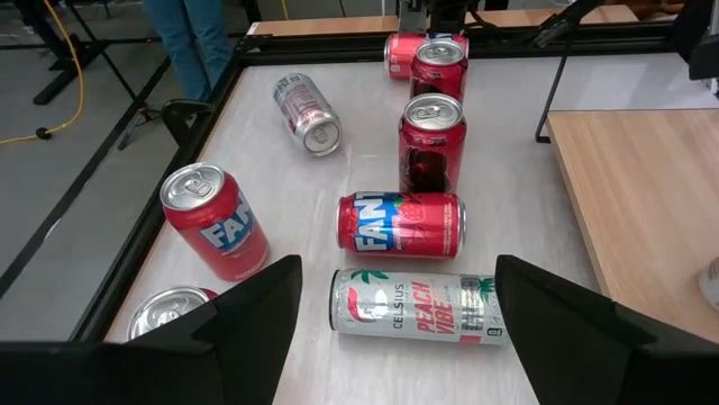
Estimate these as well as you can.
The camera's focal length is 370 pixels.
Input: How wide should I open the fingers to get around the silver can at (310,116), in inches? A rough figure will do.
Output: Approximately 2 inches
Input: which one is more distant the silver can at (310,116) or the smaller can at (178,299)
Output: The silver can
